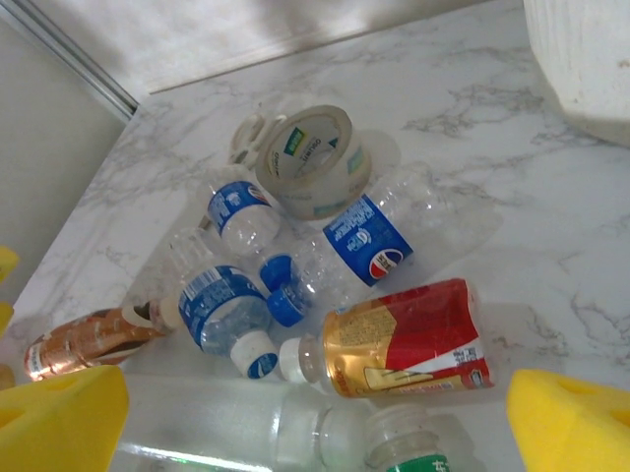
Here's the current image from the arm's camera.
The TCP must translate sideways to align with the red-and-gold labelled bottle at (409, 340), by 5.0 cm right.
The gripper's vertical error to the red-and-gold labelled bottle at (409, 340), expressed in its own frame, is 6.6 cm down.
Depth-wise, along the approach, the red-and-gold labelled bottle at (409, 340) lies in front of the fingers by 9.9 cm.
